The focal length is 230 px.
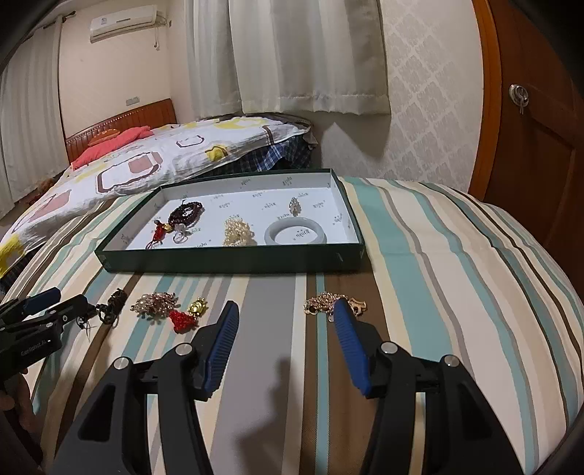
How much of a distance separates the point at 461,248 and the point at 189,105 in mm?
2546

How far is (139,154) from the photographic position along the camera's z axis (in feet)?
2.328

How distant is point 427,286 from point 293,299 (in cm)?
13.5

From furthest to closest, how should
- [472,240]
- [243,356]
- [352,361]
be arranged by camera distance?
[472,240], [243,356], [352,361]

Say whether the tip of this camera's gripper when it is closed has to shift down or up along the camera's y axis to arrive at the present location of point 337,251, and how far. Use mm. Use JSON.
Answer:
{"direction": "up", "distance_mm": 35}

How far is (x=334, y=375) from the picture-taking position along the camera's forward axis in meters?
0.136

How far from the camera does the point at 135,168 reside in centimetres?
62.3

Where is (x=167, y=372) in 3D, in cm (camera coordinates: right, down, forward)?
(-4.0, 4.2, 6.1)

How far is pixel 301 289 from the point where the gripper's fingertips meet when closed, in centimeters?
7.6

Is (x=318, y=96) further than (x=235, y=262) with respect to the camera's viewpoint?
Yes

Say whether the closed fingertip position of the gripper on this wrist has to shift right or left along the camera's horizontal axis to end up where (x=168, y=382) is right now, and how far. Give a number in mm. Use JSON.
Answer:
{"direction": "left", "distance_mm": 39}

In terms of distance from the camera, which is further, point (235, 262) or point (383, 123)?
point (383, 123)

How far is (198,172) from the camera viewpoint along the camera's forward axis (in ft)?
2.290

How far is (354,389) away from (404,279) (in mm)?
123

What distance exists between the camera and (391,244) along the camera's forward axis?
24.4cm

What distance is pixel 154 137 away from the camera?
1.274 metres

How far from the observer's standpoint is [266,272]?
0.221 m

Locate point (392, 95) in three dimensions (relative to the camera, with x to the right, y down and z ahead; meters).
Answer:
(0.379, -0.544, 0.578)

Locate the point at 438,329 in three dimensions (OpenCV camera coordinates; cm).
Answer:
(13.3, 6.7, 15.0)

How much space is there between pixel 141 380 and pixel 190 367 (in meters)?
0.022

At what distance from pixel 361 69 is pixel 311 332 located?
790 mm

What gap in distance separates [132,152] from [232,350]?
1115 millimetres

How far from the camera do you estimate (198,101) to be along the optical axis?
1303 mm

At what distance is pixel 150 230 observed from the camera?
30.9 centimetres

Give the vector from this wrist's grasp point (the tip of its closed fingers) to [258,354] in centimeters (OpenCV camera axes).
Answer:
(-2.0, 4.2, 2.4)

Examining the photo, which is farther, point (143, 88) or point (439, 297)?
point (143, 88)

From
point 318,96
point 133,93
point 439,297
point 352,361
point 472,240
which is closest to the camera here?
point 352,361
